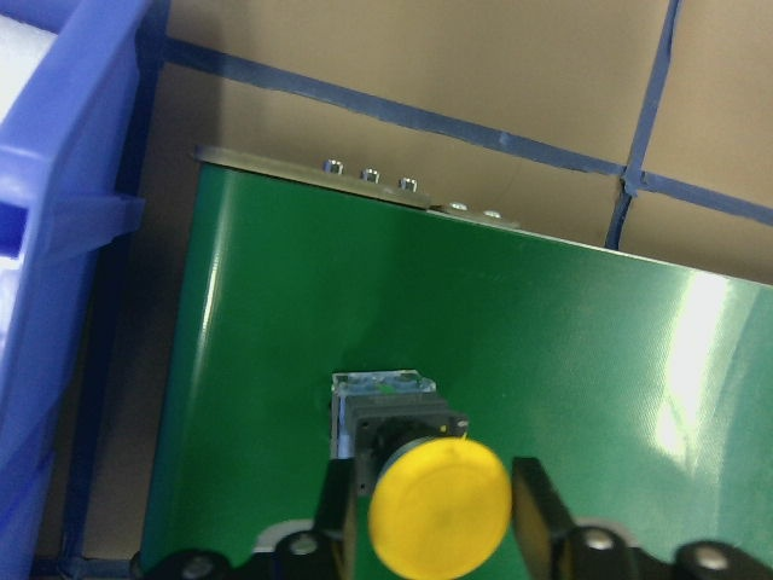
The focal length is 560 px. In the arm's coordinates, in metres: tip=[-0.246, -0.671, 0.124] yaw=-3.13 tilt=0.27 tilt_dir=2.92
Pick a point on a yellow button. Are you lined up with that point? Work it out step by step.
Yellow button: pixel (439, 518)
Where the gripper would land: (433, 492)
Offset right in the picture ≈ -0.006 m
Offset up in the picture ≈ 0.005 m (measured in the arm's xy plane; from this camera angle, the point appears below the landing spot)
Picture right, in the arm's axes = (cos(yaw), sin(yaw)) = (cos(-3.13), sin(-3.13)) = (-1.000, -0.012)
Picture up, in the arm's axes = (-sin(yaw), cos(yaw)) = (0.012, -1.000)
Move = offset right × picture right + offset up × picture up = -0.006 × (-1.000, -0.012) + 0.005 × (0.012, -1.000) = (0.006, -0.005) m
Target = tip + move = (-0.246, -0.671) + (0.006, -0.005) = (-0.240, -0.676) m
Length of the move = √(0.006² + (-0.005)²) = 0.008 m
Lined up (within 0.02 m)? 0.008 < 0.02, so yes
